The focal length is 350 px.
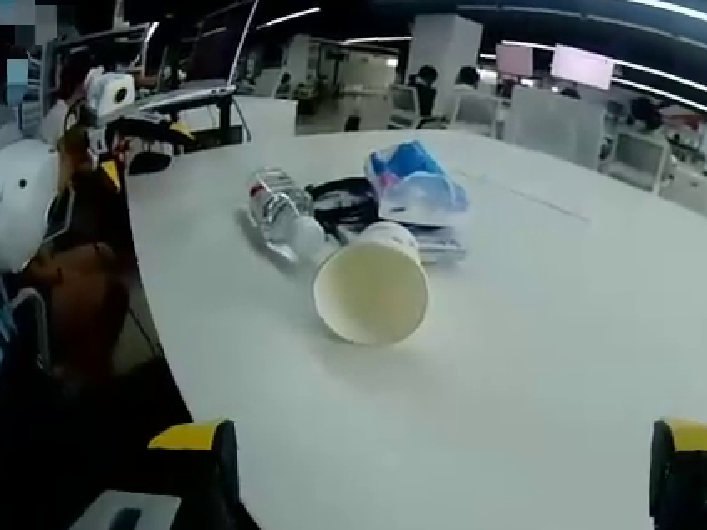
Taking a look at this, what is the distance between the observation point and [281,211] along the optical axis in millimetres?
328

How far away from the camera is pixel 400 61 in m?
4.90

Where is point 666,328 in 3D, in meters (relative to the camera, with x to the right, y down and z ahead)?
(0.301, 0.064, 0.243)

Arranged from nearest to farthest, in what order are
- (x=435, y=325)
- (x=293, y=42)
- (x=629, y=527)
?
1. (x=629, y=527)
2. (x=435, y=325)
3. (x=293, y=42)

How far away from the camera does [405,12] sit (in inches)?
181.65

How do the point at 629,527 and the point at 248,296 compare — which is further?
the point at 248,296

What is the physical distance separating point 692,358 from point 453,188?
0.30 meters

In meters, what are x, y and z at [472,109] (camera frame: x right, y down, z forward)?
(0.991, -1.394, 2.794)

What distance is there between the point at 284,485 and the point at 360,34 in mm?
6009

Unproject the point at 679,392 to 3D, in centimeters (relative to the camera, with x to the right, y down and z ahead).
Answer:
(24.5, 10.2, 17.3)

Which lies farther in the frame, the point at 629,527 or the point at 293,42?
the point at 293,42

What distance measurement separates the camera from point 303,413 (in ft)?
0.63

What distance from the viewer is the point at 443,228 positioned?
0.35 m

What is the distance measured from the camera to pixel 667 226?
519 millimetres

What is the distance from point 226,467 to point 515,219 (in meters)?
0.48

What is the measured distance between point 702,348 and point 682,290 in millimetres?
135

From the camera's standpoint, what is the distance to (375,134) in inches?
41.35

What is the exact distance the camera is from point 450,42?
442.5 centimetres

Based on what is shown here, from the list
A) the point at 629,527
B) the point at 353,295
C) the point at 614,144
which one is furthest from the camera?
the point at 614,144

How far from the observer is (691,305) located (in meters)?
0.27

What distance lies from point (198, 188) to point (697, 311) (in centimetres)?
74.0

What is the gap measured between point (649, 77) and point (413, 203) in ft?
18.47

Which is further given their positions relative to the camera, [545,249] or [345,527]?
[545,249]
